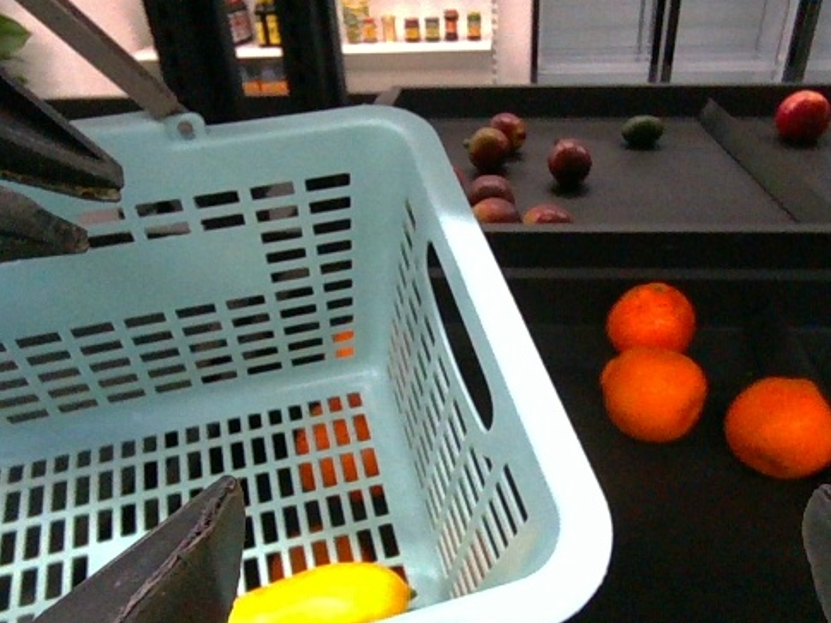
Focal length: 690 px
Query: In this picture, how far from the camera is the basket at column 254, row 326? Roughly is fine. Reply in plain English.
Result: Approximately 43 centimetres.
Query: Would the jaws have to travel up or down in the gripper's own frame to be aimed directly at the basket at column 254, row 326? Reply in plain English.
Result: The gripper should go down.
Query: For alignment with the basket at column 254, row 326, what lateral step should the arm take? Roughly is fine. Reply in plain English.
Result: Something like 14 centimetres left.
